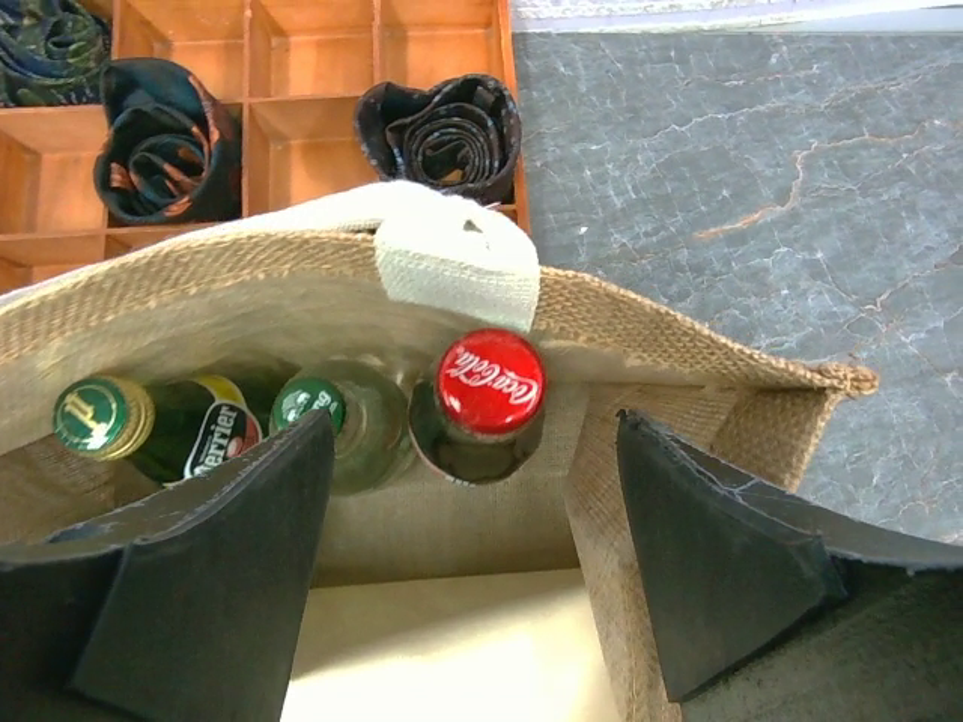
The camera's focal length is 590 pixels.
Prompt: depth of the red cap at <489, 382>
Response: Roughly 142 mm.

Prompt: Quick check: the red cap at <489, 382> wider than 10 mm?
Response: Yes.

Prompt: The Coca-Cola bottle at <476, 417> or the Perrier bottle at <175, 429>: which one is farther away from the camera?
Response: The Perrier bottle.

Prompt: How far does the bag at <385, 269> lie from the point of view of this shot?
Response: Roughly 141 mm.

